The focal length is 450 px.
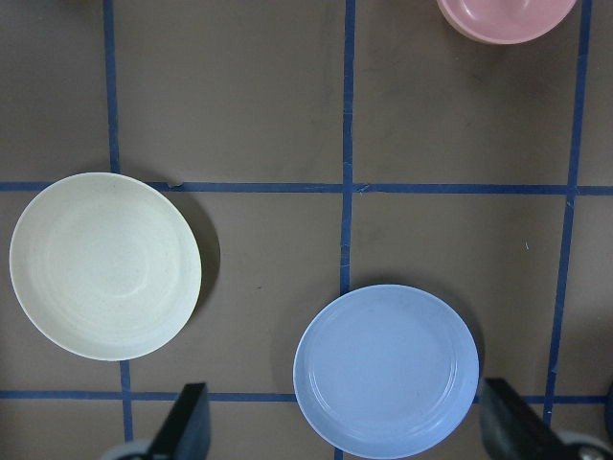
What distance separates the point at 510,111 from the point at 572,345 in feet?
0.89

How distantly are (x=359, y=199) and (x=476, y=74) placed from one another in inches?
6.88

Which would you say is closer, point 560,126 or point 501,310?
point 560,126

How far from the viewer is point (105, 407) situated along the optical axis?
515 mm

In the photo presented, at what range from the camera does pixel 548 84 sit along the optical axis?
458 millimetres

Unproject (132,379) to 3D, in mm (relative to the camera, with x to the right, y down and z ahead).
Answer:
(-201, 170, 509)

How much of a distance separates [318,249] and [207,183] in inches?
5.46

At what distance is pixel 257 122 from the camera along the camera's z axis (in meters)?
0.47

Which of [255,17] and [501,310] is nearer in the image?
[255,17]

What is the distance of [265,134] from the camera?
1.534 ft

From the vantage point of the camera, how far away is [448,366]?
50.0 cm

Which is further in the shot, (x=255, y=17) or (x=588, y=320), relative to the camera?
(x=588, y=320)

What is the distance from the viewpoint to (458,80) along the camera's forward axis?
0.46 m

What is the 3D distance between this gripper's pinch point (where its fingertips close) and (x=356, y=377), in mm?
363

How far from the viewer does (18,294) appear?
18.33 inches

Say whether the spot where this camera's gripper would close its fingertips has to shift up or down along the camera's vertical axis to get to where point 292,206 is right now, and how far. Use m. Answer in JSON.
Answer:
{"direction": "up", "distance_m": 0.083}

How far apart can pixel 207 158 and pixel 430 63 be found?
25.1 centimetres

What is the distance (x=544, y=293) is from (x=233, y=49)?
42.5 cm

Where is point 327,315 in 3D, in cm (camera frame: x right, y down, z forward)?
(2.0, 9.4, 48.6)

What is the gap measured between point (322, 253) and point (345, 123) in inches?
5.54

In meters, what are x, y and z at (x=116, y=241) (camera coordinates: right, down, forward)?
(-0.206, 0.013, 0.478)

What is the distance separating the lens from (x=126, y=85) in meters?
0.46

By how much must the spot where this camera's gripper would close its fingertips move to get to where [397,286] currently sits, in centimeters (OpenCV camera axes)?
(8.2, 0.2, 31.1)

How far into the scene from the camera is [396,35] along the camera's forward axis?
45.2cm

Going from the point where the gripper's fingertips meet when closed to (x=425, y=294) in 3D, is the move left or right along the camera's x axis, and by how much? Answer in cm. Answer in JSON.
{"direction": "right", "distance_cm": 11.2}
